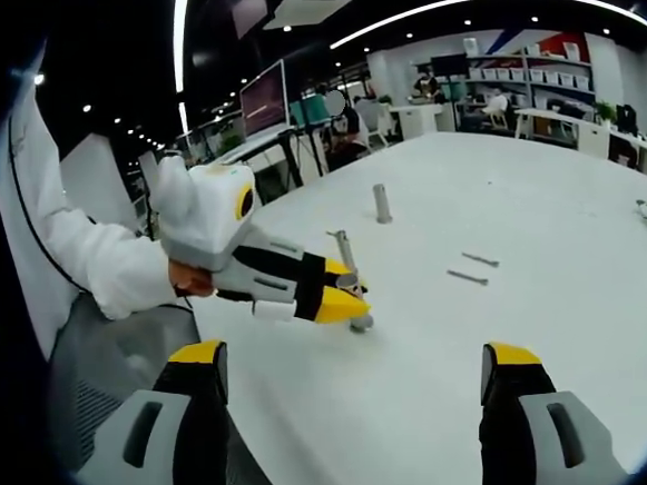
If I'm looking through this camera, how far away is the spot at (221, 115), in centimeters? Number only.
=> 447.2
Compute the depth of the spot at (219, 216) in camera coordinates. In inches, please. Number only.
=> 5.7
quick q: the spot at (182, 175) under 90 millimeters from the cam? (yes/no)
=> no
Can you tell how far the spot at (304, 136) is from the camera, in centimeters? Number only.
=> 204.8
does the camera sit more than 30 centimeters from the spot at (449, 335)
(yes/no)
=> no
